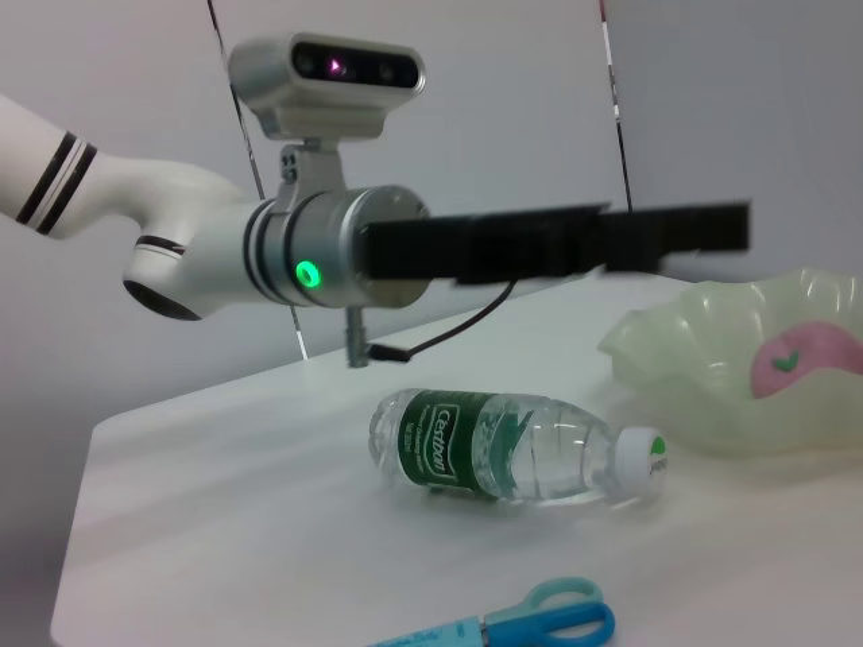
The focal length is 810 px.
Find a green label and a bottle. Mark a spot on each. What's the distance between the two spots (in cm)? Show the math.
Green label: pixel (438, 421), depth ≈ 47.4 cm
Bottle: pixel (514, 448), depth ≈ 44.4 cm
Gap in the image plane ≈ 4.3 cm
Depth gap = 47.4 − 44.4 = 3.0 cm
Total distance = √(gap in the image plane² + depth gap²) = √(4.3² + 3.0²) = 5.2 cm
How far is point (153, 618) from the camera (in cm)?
43.7
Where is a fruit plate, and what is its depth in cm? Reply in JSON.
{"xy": [684, 351], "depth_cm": 57.6}
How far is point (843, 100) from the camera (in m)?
0.616
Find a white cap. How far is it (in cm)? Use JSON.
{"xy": [639, 452], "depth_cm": 41.6}
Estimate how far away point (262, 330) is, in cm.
86.1
